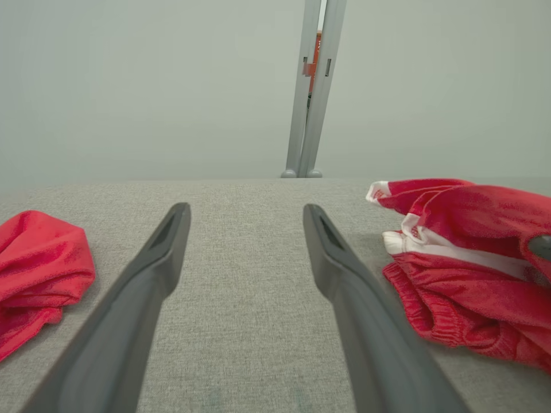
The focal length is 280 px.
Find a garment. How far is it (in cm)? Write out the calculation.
Pixel: (479, 310)
Edges: (473, 351), (508, 187)
Size in pixels = sqrt((508 - 473)^2 + (351 - 187)^2) = 168 px
Physical size: about 10.2 cm
Depth = focal length * physical size / size in pixels = 280 * 10.2 / 168 = 17.0 cm
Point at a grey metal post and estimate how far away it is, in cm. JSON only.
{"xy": [313, 86], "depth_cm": 61.0}
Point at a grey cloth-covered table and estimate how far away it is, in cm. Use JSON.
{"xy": [244, 321], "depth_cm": 19.8}
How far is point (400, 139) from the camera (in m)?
0.681
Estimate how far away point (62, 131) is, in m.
0.621
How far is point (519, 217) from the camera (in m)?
0.150
